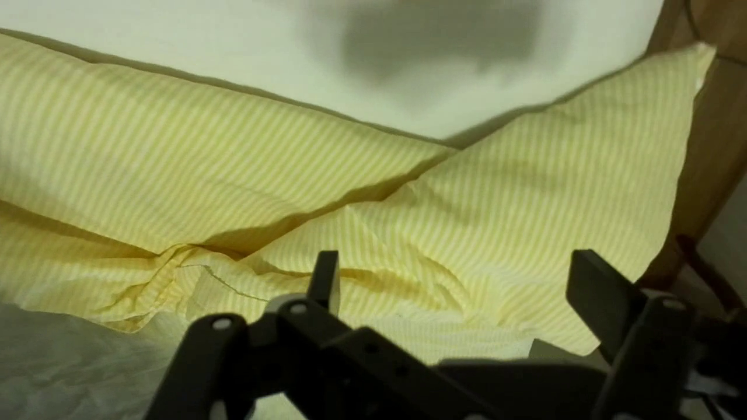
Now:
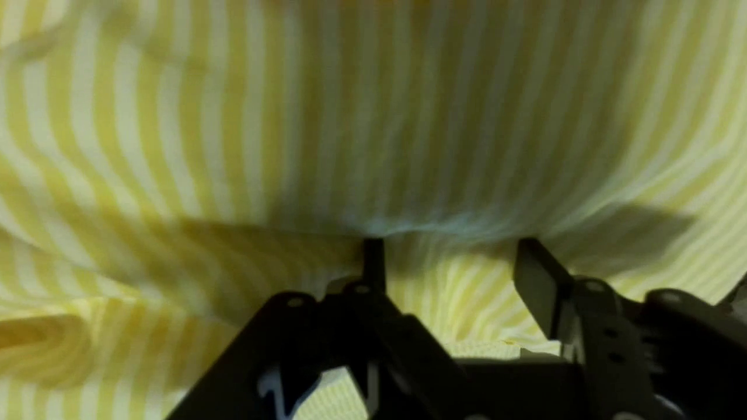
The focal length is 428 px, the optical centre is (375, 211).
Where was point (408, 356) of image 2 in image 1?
on the gripper
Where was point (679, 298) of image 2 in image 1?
on the gripper
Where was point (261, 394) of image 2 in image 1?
on the gripper
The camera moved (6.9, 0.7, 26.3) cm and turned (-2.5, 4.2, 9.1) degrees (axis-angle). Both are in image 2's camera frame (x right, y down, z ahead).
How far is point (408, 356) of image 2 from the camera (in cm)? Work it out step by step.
In image 1: it moves with the camera, so can't triangulate
Estimated depth ≈ 8.8 cm
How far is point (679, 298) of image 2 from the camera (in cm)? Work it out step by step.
In image 1: it moves with the camera, so can't triangulate
Estimated depth ≈ 11.5 cm
